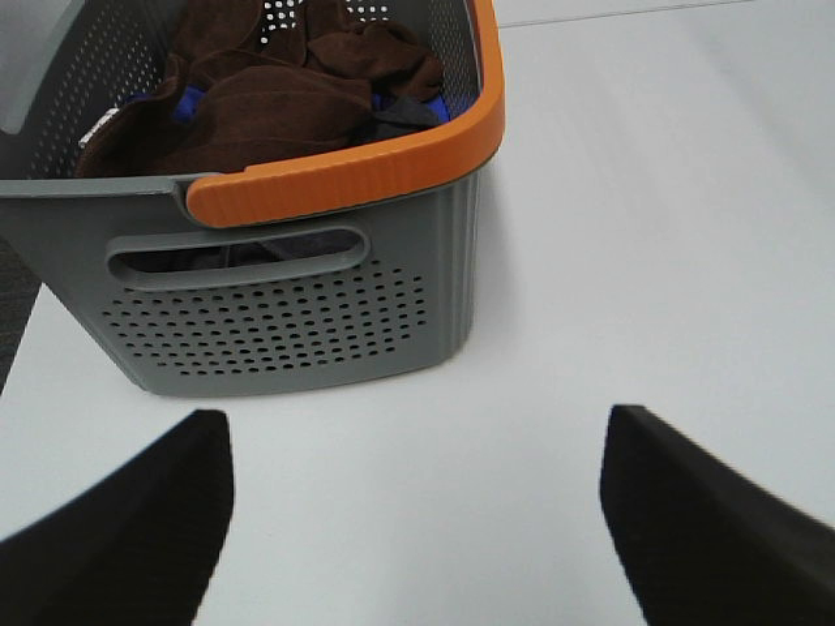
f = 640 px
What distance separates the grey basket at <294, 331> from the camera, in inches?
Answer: roughly 14.0 inches
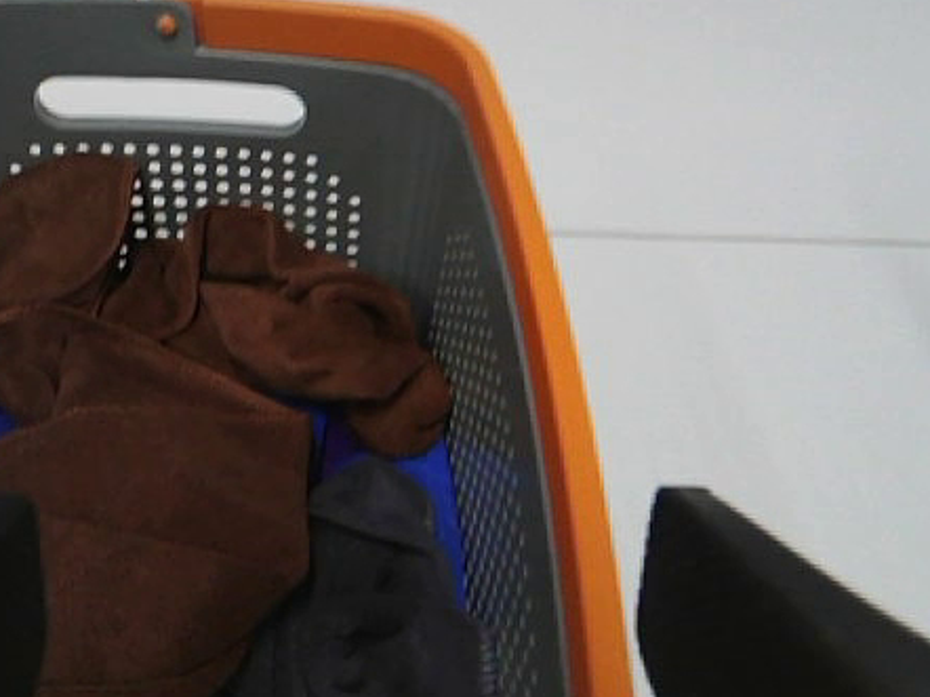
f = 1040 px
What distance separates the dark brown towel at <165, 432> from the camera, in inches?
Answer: roughly 14.4 inches
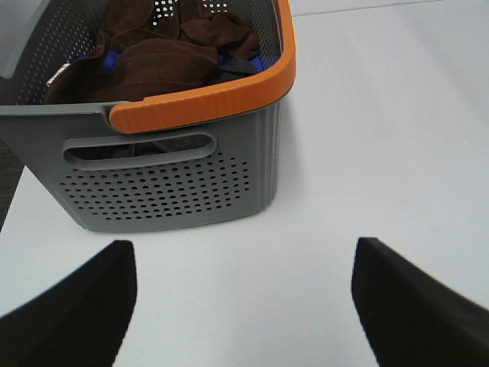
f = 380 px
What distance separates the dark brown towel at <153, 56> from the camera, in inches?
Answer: roughly 16.2 inches
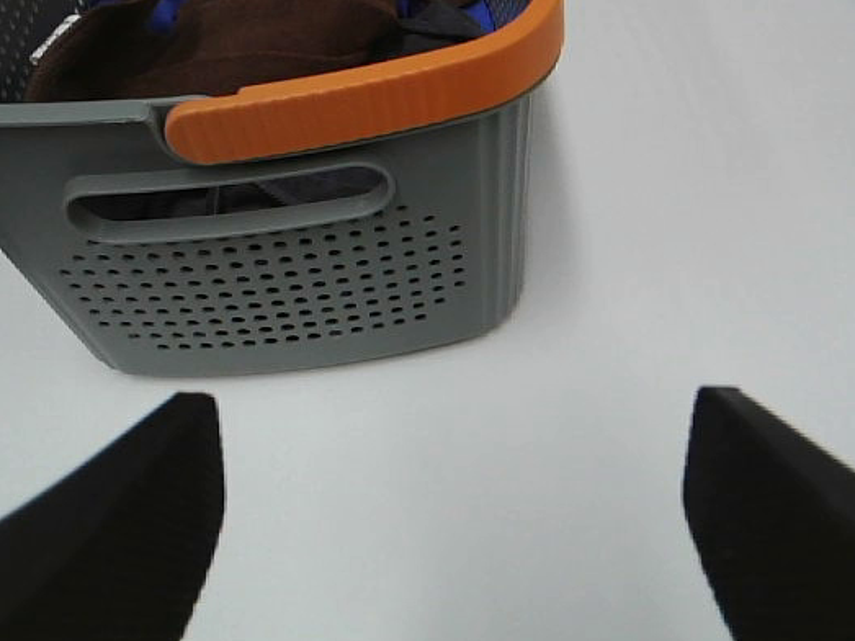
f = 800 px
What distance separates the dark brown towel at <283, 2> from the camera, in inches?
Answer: roughly 16.1 inches
